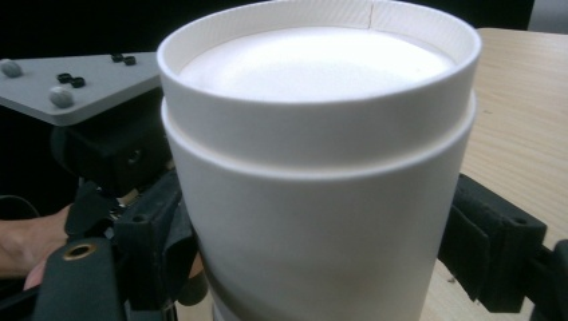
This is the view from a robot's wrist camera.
Operator: How far away does the spot at column 418, row 273 sit from the point where this was shot?
Robot: Around 7.2 cm
Operator: Looking at this photo, would you say the spot at column 548, row 42 is nearer to the camera than the spot at column 378, row 206? Answer yes or no.
Robot: No
Operator: What's the distance from my viewpoint to the spot at column 271, row 134?
Robot: Around 4.5 cm
Operator: The spot at column 500, row 84 is how far from the camera?
Robot: Around 35.2 cm
Operator: distance camera the spot at column 336, row 258
Robot: Around 5.8 cm
Operator: I'm checking: the spot at column 426, row 254 further than 3 cm from the camera? Answer yes or no.
Robot: Yes
